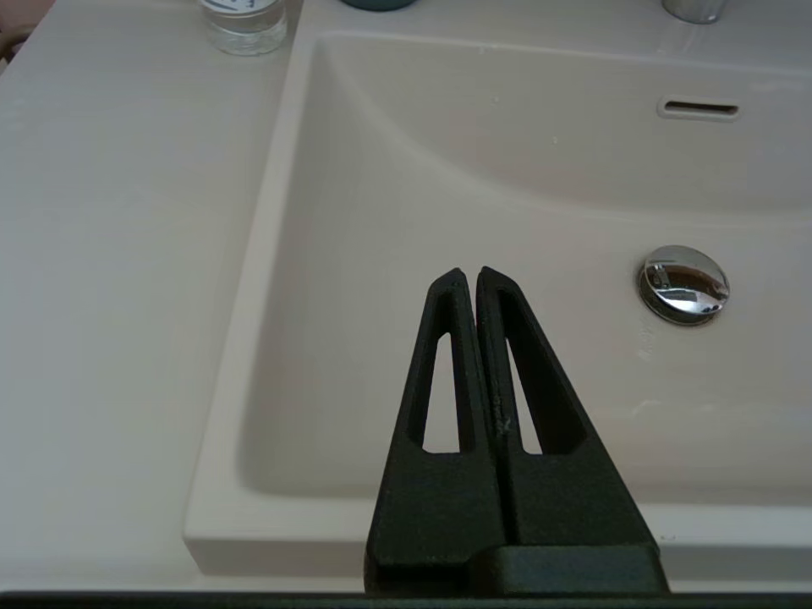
Please work out how wide the chrome drain plug at (683, 286) is. Round it.
=> 0.07 meters
How long would a straight line from the sink basin at (510, 146) to the chrome drain plug at (683, 286) be? Round it.
=> 0.18 meters
How far off is the chrome drain plug at (683, 286) from whoever took this picture? Round it.
=> 0.43 meters
